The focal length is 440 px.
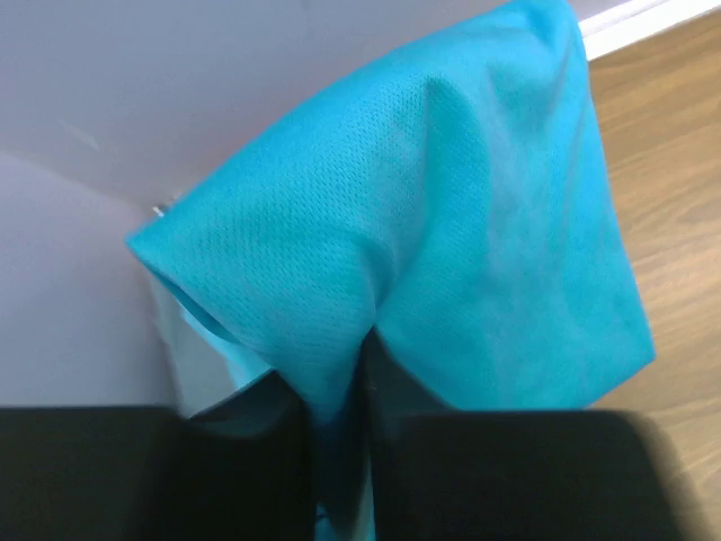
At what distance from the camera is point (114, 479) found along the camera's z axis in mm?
30

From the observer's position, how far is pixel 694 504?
0.292 meters

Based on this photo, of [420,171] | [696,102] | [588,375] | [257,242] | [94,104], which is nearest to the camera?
[257,242]

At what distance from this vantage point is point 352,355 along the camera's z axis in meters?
0.109

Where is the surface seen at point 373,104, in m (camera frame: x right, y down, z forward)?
(0.003, -0.045, 0.116)

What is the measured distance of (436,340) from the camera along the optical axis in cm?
15.2

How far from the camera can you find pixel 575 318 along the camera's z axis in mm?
215

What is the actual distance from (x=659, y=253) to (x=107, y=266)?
414 mm

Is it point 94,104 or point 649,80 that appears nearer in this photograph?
point 94,104

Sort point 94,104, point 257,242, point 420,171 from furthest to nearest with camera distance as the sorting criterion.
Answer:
point 94,104 > point 420,171 > point 257,242

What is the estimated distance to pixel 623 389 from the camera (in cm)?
31.1

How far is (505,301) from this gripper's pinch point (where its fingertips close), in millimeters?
67

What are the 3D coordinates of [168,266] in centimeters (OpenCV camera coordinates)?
(-3.9, -0.2, 8.7)

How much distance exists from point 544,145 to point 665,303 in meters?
0.210

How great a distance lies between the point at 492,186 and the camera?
0.145 m

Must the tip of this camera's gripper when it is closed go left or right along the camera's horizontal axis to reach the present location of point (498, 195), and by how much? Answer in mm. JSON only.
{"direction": "right", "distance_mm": 53}

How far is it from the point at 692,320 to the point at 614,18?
9.53 inches

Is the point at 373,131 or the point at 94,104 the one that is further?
the point at 94,104

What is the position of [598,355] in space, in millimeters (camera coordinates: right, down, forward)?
(122, 41, 227)

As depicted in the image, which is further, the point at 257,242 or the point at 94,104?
the point at 94,104

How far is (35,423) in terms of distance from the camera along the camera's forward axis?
0.033m

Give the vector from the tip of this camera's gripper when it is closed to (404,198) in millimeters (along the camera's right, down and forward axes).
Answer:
(18, -40, -27)

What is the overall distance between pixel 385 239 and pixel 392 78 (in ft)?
0.151

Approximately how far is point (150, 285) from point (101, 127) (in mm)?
139

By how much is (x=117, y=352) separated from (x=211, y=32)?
0.736ft

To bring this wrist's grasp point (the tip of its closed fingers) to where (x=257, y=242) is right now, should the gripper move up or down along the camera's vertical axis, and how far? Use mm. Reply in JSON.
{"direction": "up", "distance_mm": 26}

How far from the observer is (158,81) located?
0.885 feet
